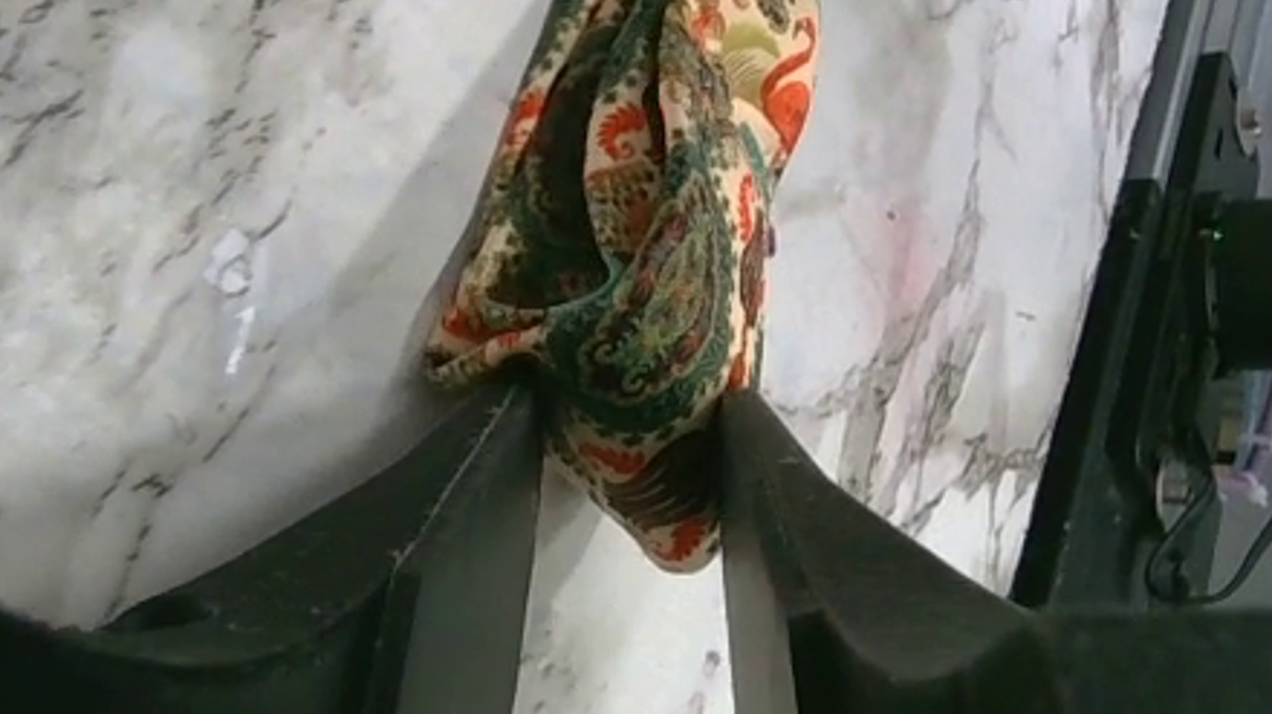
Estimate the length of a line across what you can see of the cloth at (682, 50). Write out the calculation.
Physical size ~ 4.4 cm
Edges: (549, 18), (813, 82)
Apparent size = sqrt((813 - 549)**2 + (82 - 18)**2) = 272 px
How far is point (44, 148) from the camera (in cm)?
11.3
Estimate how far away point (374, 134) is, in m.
0.145
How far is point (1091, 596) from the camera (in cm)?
33.1
